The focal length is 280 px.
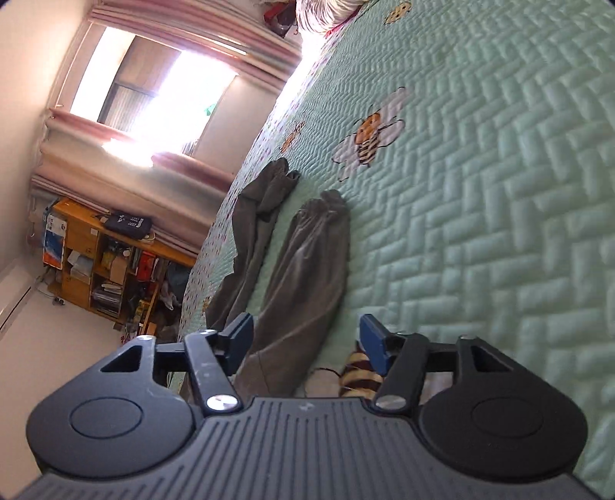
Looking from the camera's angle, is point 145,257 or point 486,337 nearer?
point 486,337

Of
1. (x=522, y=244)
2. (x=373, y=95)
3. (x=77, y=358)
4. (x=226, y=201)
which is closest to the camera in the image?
(x=522, y=244)

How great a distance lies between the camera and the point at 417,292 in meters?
0.170

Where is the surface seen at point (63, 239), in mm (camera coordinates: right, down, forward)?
(-2183, -95, 1869)

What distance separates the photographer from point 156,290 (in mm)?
2250

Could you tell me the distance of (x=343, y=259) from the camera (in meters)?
0.253

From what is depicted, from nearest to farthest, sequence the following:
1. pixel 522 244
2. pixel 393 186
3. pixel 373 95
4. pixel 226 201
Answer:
pixel 522 244
pixel 393 186
pixel 373 95
pixel 226 201

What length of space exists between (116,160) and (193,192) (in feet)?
2.663

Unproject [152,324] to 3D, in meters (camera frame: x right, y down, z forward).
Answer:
(-1.218, 0.587, 1.956)

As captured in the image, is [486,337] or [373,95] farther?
[373,95]

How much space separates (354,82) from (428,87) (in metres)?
0.223

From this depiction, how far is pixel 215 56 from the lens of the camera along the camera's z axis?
1843 mm

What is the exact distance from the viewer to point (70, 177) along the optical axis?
1.926 m

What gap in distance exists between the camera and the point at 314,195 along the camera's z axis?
15.25 inches

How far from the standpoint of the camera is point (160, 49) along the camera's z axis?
219.1 cm

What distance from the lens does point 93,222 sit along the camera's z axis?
193.5 cm

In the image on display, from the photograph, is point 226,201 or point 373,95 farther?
point 226,201

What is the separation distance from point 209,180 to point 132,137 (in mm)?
823

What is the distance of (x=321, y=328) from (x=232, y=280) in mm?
324

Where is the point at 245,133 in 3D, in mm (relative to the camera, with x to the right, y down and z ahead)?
(-529, -999, 2274)

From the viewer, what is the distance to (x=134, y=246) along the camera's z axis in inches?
82.98

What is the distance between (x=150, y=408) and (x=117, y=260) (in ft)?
8.715

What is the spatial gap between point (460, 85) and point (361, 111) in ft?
0.577
